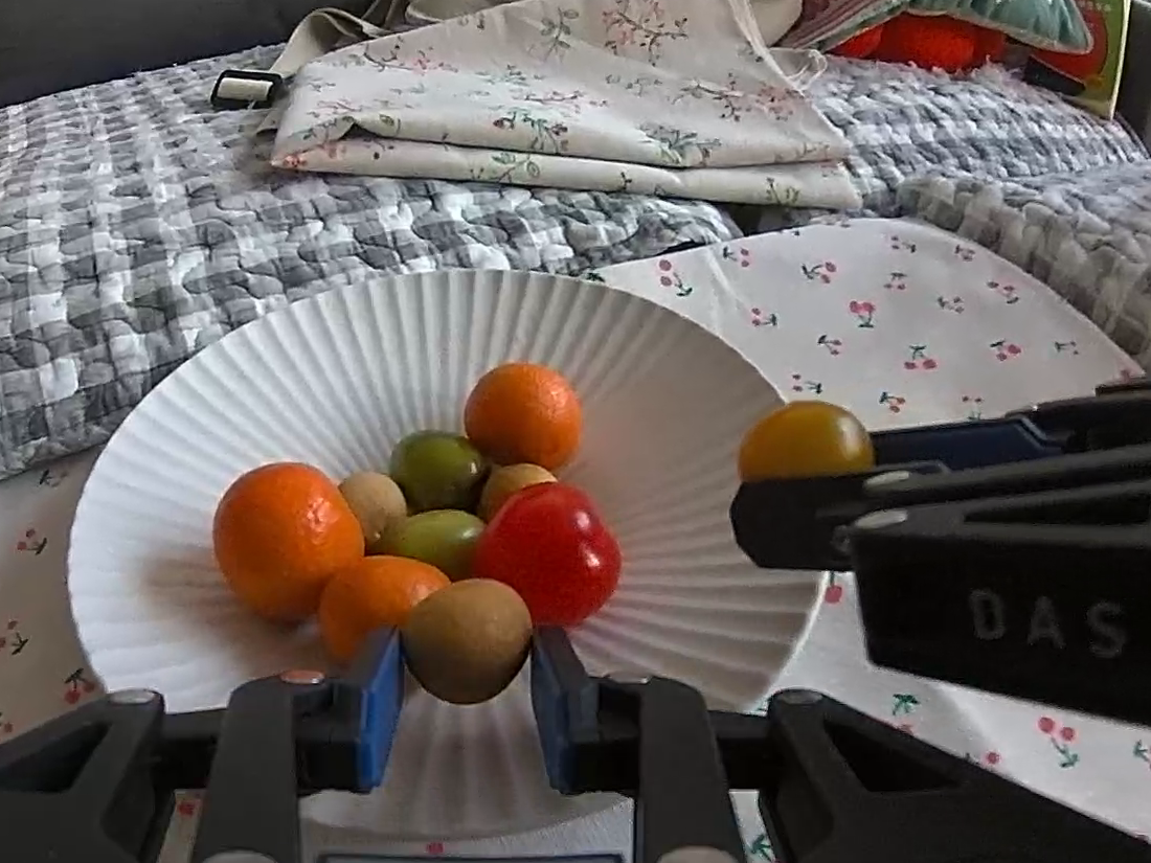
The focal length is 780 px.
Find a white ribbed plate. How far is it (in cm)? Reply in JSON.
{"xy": [323, 382], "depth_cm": 27.6}
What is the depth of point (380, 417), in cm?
27.3
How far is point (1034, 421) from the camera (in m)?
0.125
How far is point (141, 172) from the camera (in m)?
0.369
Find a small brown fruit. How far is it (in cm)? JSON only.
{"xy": [469, 632], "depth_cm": 14.0}
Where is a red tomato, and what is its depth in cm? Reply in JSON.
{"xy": [550, 547], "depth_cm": 19.5}
